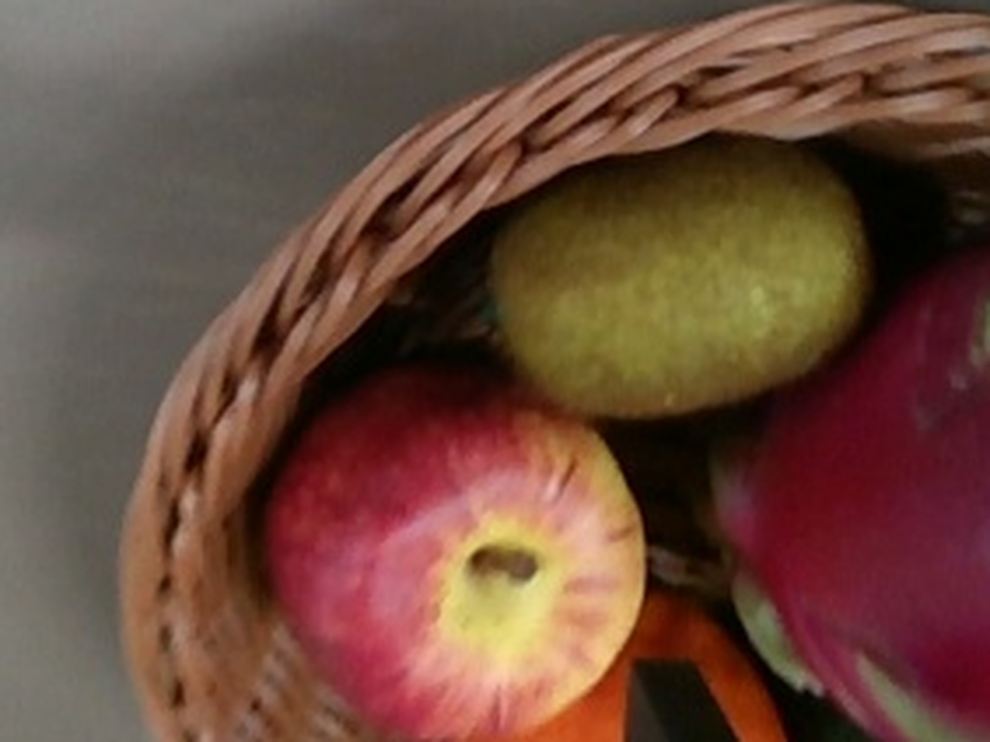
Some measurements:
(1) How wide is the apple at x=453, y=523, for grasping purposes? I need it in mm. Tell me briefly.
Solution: For the apple at x=453, y=523, the width is 65 millimetres.
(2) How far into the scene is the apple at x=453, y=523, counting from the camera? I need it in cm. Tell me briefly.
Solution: The distance from the camera to the apple at x=453, y=523 is 23.8 centimetres.
